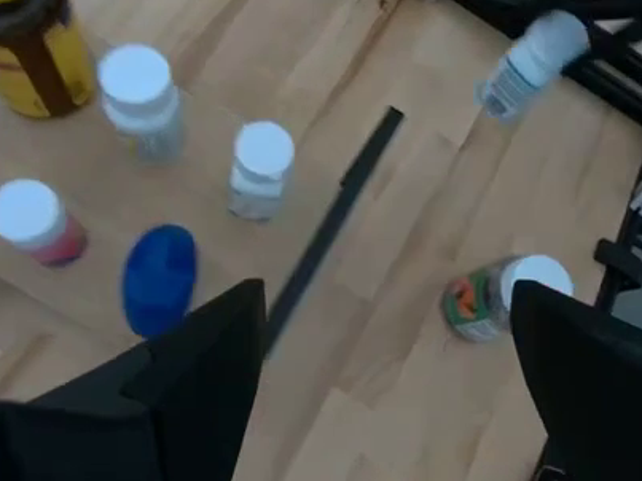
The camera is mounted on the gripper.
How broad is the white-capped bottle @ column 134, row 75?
The real-world width of the white-capped bottle @ column 134, row 75 is close to 4.7 cm.
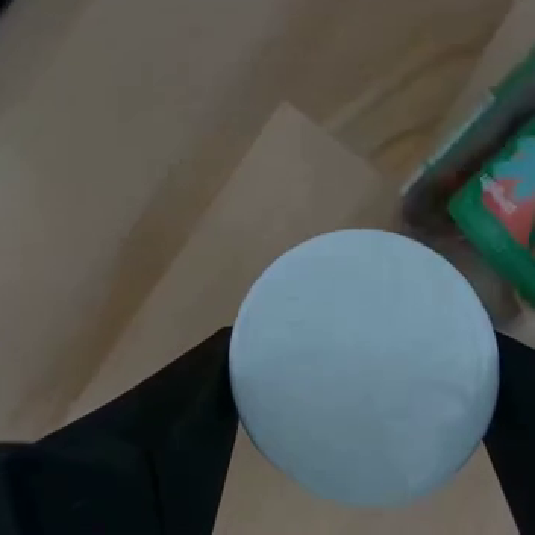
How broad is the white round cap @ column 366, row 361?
The real-world width of the white round cap @ column 366, row 361 is close to 4.7 cm.
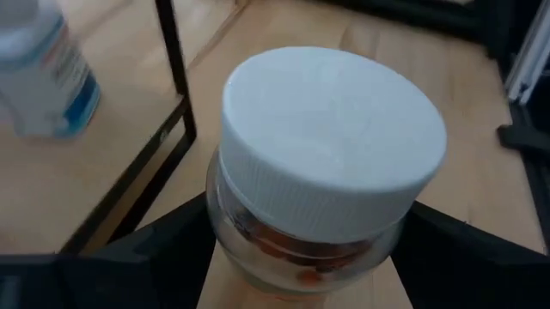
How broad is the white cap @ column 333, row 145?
The real-world width of the white cap @ column 333, row 145 is close to 4.8 cm.
